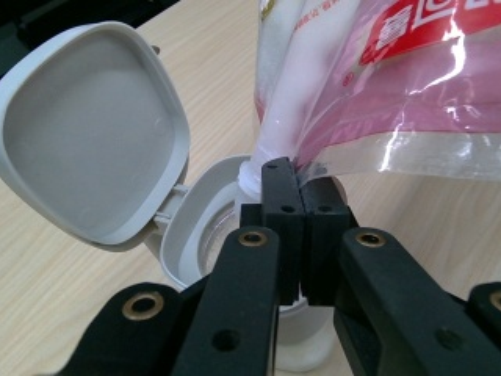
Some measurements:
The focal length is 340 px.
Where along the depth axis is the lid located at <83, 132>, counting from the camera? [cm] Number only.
12.4

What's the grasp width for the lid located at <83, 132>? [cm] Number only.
7.5

